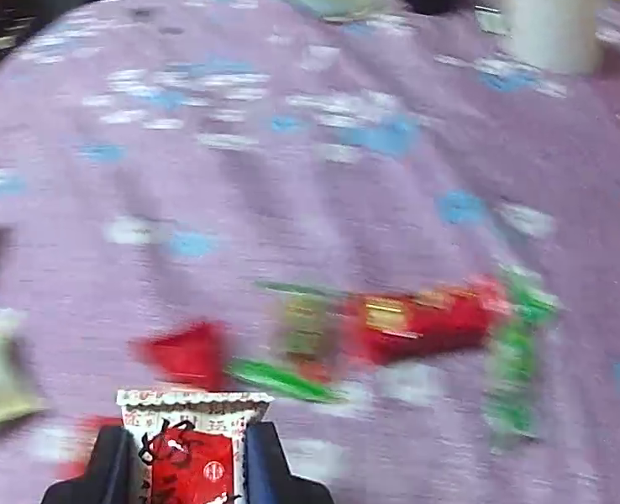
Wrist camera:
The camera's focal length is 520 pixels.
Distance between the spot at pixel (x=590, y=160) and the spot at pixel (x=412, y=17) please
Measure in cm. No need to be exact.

Around 25 centimetres, point to point.

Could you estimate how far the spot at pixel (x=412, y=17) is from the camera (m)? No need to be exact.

Somewhere near 0.47 metres.

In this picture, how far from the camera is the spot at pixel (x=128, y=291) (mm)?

I'd say 240 millimetres.

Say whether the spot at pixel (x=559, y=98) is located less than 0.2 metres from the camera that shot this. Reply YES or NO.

NO

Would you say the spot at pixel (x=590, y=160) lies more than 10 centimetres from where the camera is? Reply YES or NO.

YES

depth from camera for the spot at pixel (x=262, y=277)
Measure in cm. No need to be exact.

Around 24 centimetres.

